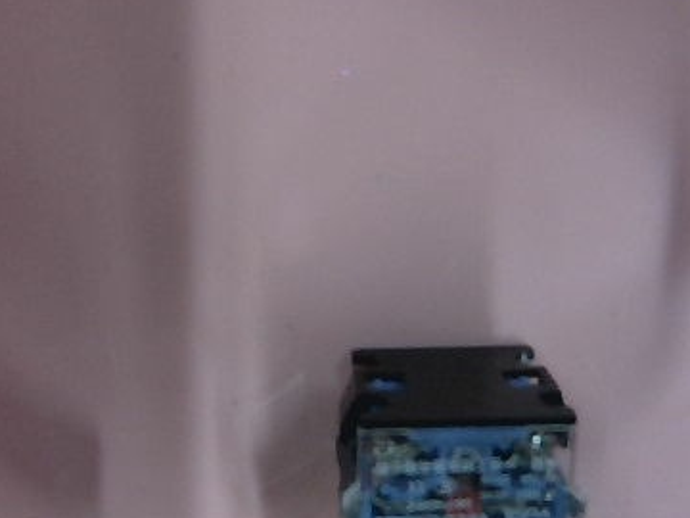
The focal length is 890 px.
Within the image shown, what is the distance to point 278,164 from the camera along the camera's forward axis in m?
0.15

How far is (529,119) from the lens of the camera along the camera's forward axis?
0.15 meters

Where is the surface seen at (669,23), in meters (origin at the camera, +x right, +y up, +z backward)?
(0.052, 0.038, -0.142)

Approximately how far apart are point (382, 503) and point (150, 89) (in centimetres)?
7.3

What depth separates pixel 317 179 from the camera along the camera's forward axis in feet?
0.48

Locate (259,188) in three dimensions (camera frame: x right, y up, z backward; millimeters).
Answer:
(-14, 12, -148)

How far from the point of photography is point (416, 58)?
0.466 feet

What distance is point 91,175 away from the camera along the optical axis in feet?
0.47

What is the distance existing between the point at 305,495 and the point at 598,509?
56 mm

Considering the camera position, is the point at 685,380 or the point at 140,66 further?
the point at 685,380

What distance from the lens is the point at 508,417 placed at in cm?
13.1

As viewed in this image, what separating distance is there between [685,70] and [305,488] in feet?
0.33

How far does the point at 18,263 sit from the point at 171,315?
0.03 metres

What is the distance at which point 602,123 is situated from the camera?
146mm

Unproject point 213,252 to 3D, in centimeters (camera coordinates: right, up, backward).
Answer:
(-2.2, 0.1, -15.0)

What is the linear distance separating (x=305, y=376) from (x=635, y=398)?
0.06 meters

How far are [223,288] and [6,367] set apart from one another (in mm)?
40

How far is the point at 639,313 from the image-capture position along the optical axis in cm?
15.8

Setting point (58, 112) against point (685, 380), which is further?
point (685, 380)

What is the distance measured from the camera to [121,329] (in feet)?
0.50
